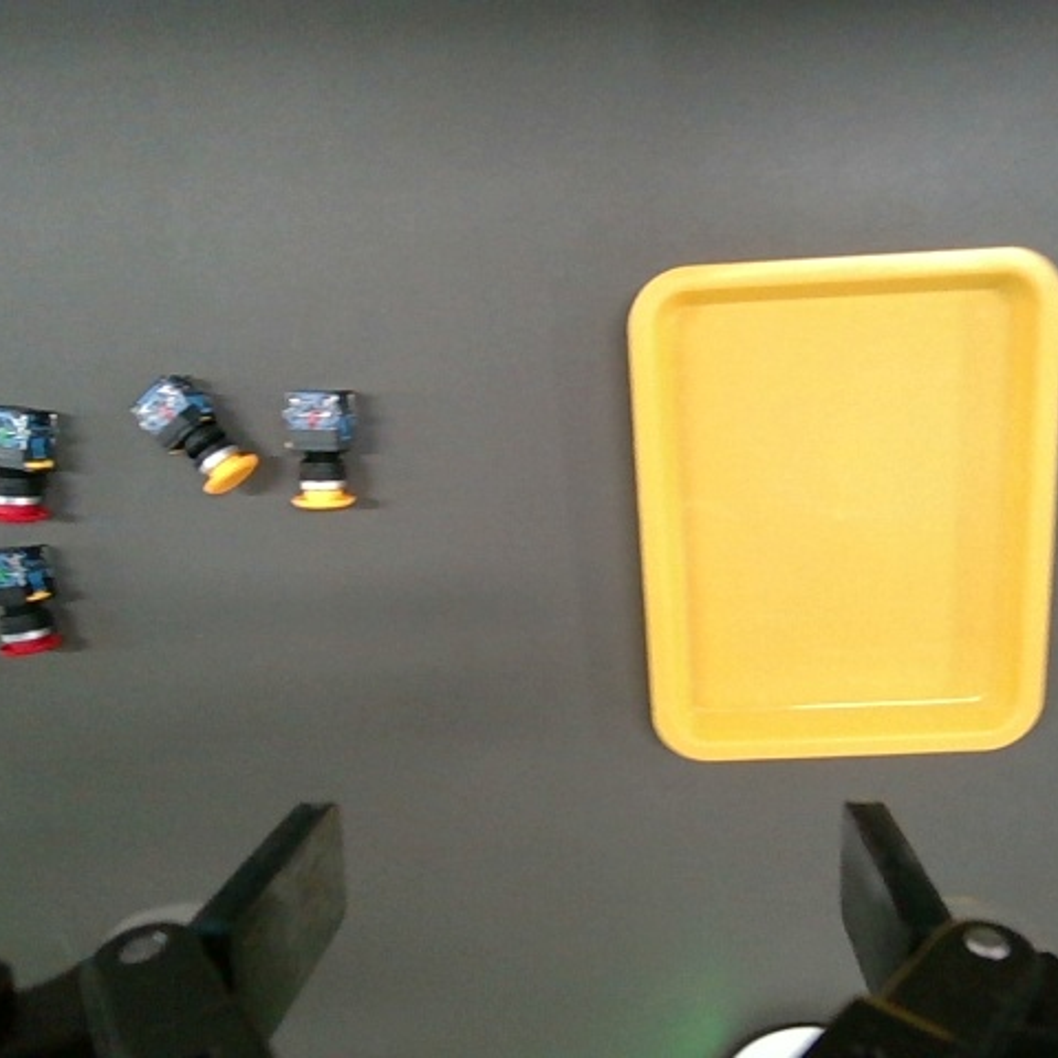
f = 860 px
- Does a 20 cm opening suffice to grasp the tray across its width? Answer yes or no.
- no
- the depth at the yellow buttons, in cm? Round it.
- ~57 cm
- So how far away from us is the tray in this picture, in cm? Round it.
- ~58 cm
